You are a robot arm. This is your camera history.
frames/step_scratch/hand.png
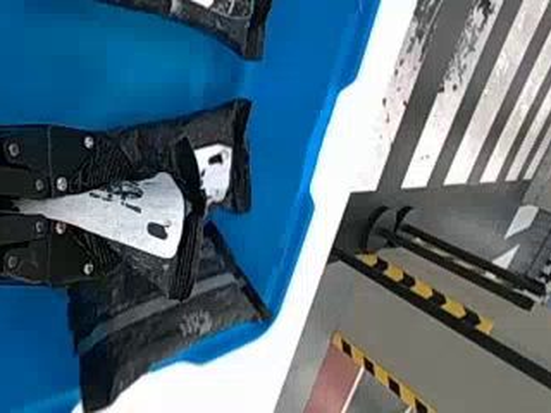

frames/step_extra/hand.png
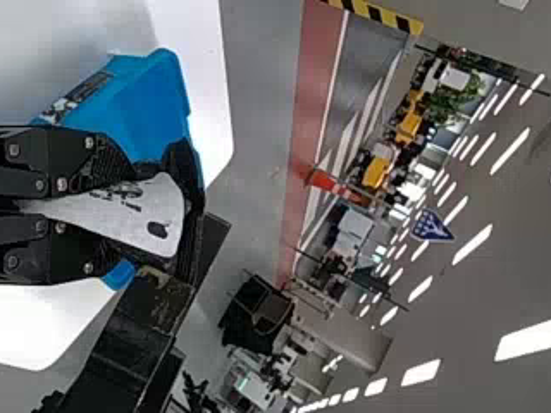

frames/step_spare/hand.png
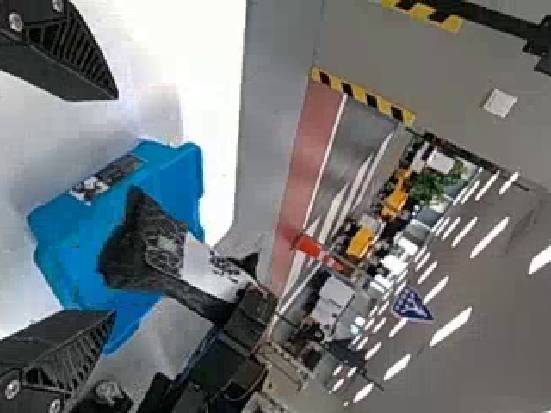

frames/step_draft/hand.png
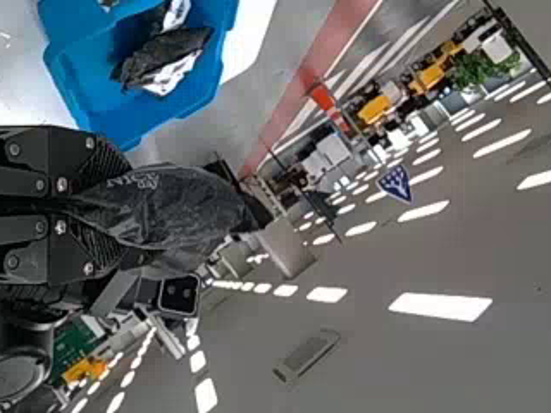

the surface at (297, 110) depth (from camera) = 601.2cm
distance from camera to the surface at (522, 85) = 949.4cm
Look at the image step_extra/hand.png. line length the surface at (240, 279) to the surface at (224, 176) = 237.8cm
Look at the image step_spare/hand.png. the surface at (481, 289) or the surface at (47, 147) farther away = the surface at (481, 289)
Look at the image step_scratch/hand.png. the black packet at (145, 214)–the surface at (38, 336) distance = 12.5cm
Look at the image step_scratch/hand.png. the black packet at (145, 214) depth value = 15.9cm
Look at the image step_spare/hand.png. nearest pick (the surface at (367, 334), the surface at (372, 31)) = the surface at (372, 31)
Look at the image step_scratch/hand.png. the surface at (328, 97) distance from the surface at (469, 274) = 218.1cm
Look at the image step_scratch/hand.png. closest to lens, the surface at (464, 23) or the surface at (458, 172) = the surface at (464, 23)
